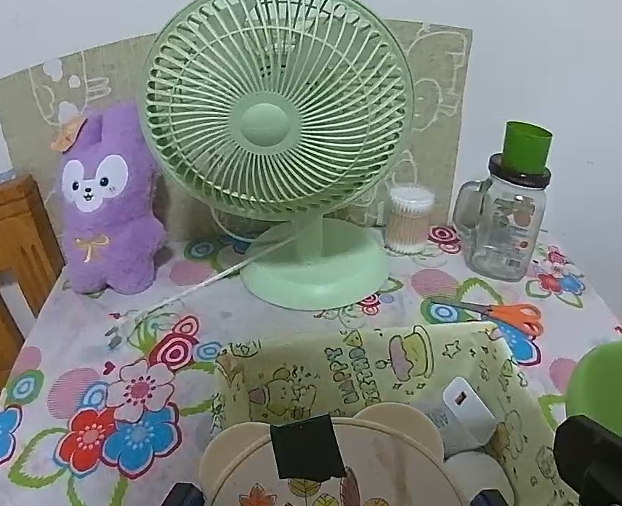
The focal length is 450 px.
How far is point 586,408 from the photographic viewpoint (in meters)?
0.103

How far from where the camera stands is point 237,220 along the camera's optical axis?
598 mm

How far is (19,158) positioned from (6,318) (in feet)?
0.896

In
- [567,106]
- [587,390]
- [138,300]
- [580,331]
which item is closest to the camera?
[587,390]

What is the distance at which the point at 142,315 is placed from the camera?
47.2 centimetres

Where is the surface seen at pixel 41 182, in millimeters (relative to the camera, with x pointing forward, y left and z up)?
(533, 364, 119)

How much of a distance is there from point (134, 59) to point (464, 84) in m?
0.400

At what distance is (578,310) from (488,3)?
395 mm

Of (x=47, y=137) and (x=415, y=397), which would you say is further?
(x=47, y=137)

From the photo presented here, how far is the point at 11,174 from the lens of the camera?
1.694 feet

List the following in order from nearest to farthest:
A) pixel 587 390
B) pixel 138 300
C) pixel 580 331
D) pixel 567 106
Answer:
pixel 587 390 < pixel 580 331 < pixel 138 300 < pixel 567 106

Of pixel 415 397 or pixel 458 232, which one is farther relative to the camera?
pixel 458 232

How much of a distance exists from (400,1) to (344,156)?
0.274 meters

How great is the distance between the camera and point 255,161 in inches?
13.51

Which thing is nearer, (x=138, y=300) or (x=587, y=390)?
(x=587, y=390)

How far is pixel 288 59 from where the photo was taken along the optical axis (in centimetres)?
29.3

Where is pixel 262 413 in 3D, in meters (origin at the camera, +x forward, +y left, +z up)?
(0.311, 0.036, -0.116)

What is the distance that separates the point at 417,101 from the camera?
53.9 centimetres

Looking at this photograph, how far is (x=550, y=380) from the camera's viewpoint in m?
0.372

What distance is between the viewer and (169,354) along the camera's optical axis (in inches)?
16.48

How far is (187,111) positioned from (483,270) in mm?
375

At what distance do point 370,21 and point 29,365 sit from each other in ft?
1.517

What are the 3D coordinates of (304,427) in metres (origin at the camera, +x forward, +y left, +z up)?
(0.115, 0.002, -0.047)
